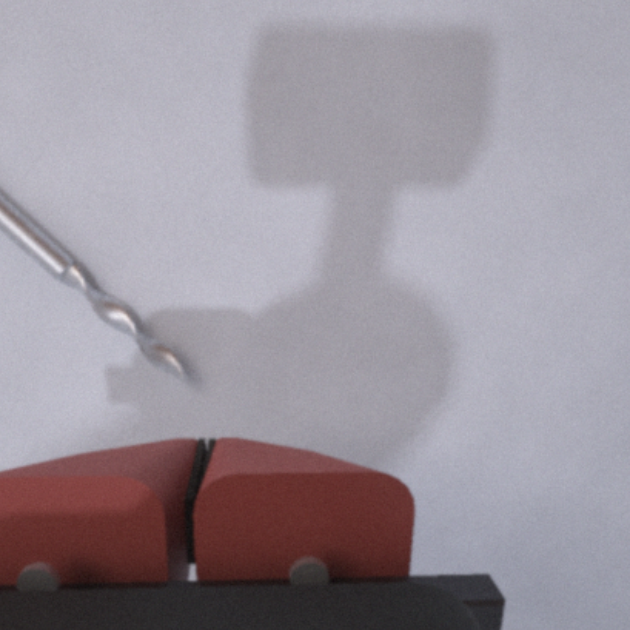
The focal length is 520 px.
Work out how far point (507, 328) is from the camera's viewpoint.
160 millimetres
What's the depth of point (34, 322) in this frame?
143 millimetres
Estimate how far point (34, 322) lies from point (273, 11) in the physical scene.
105 millimetres
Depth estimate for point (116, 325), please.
142 millimetres
